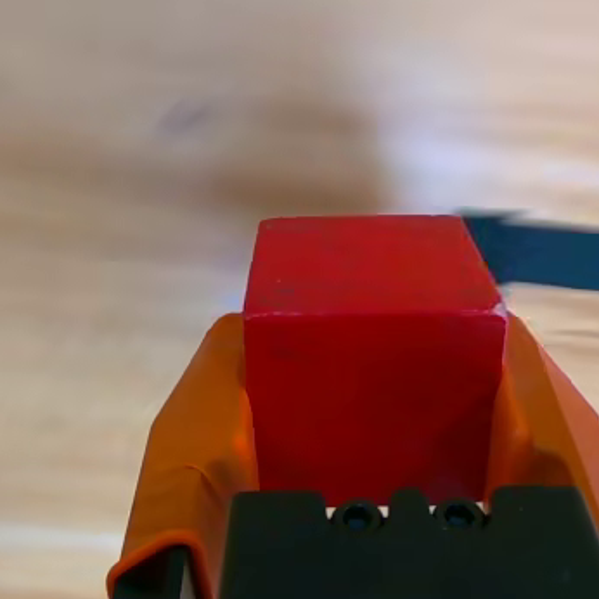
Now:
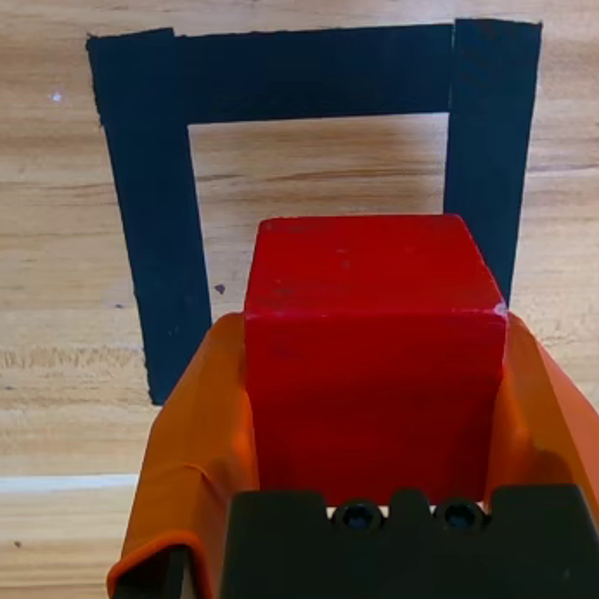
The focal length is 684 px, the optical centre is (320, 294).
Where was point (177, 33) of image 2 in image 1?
[503, 221]
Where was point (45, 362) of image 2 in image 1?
hidden
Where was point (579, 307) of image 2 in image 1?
out of view
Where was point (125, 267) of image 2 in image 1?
hidden
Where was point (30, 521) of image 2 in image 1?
hidden
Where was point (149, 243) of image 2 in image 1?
hidden
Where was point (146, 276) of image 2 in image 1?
hidden
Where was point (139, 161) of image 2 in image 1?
hidden
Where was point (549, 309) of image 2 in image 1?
out of view
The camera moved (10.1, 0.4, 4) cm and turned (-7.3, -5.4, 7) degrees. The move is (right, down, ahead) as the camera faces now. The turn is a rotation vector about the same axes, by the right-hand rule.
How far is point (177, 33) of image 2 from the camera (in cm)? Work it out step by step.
In image 1: (503, 221)
Lens distortion: small
Corrected for the turn = (503, 221) rotated by (7.3, 5.4, -7) degrees = (563, 100)
Disparity in x = 563 - 177 = 386 px
Pixels from centre = 563 - 320 = 243 px
Depth = (focal length * move right - pixels from centre * move ahead) / disparity = (684 * 10.1 - 243 * 4) / 386 = (6908.4 - 972) / 386 = 5936.4 / 386 = 15.4 cm
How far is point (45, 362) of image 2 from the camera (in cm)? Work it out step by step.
In image 1: hidden, so can't triangulate
Depth by eye ≈ 19.5 cm
